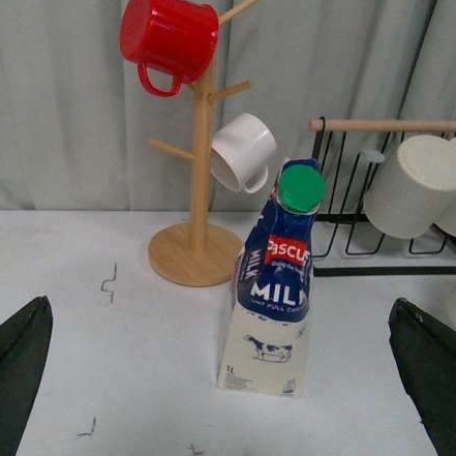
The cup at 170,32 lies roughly 12 inches from the fingertips.
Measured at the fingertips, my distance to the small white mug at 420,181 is 15 inches.
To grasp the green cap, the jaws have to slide right.
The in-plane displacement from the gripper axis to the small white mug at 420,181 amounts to 9 inches to the right and 4 inches down.
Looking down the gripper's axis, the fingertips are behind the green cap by 6 inches.
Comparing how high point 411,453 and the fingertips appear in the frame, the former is lower.
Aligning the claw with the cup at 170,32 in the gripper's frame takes 1 inch to the left and 1 inch up.
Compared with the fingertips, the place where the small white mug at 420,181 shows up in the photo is higher.
